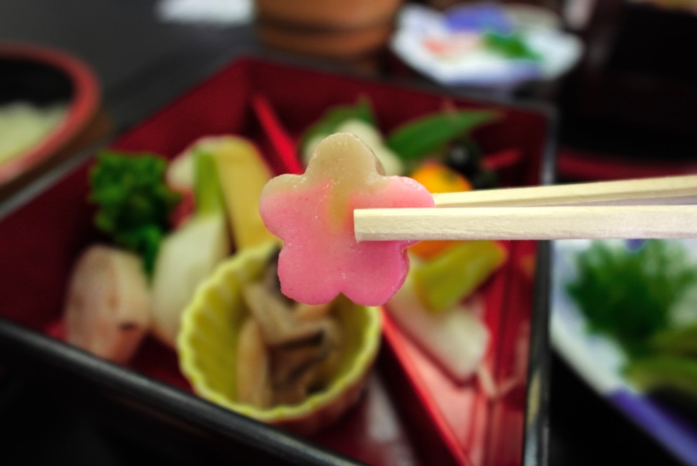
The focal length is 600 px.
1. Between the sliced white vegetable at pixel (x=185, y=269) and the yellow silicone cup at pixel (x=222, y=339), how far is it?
approx. 24 mm
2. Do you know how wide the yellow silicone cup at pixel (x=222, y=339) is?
approx. 52 mm
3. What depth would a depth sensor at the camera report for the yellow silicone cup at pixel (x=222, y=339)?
approx. 167 mm
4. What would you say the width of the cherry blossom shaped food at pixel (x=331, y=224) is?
approx. 30 mm
